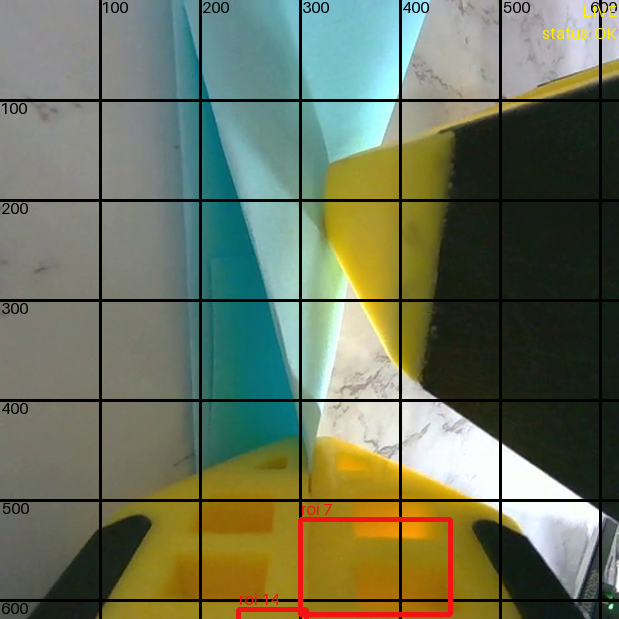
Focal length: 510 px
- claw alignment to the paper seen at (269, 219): left 0.007 metres; up 0.044 metres
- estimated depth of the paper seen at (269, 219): 0.085 metres
